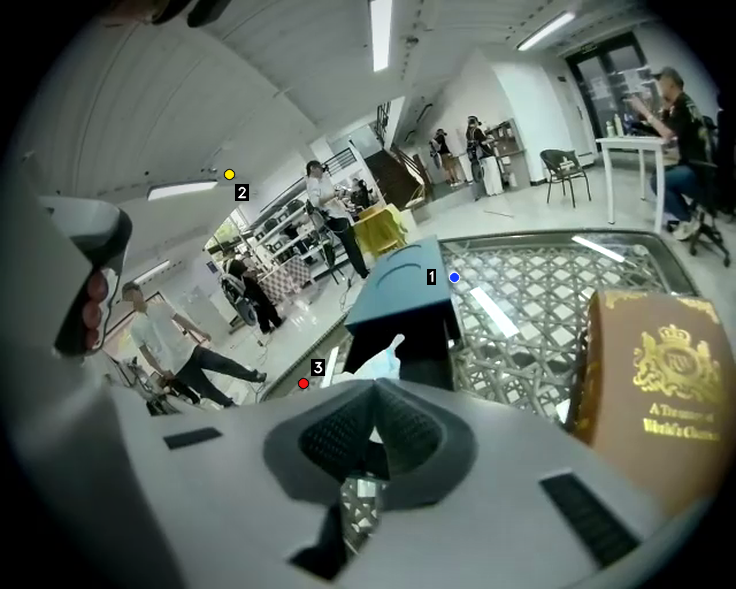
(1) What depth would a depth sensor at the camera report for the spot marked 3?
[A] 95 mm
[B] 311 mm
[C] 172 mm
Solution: B
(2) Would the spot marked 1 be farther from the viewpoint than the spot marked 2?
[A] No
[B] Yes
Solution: A
